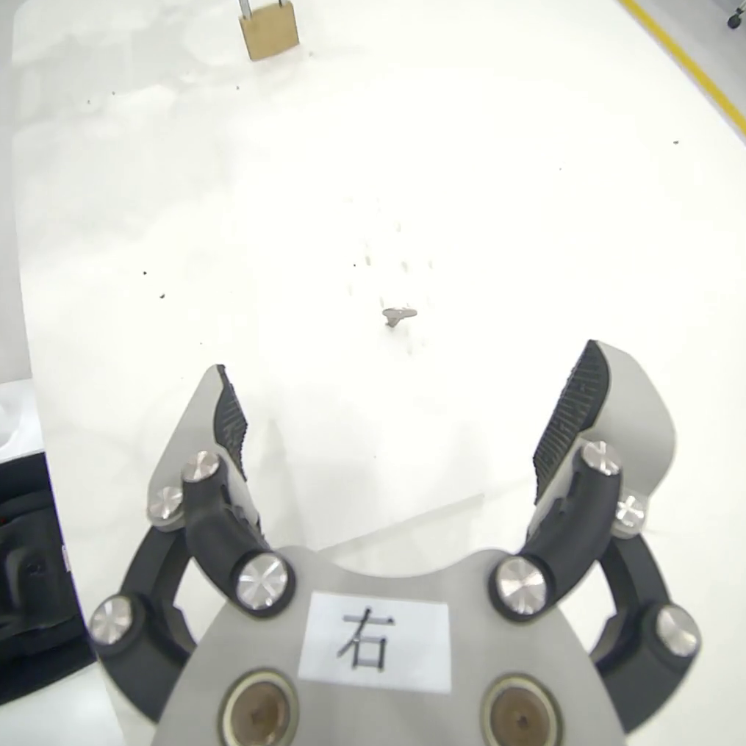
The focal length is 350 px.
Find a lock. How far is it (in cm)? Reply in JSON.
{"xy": [266, 29], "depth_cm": 28.4}
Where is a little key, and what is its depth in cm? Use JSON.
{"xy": [398, 314], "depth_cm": 22.6}
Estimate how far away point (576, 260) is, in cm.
24.7
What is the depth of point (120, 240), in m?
0.242
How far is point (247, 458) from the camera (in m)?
0.199
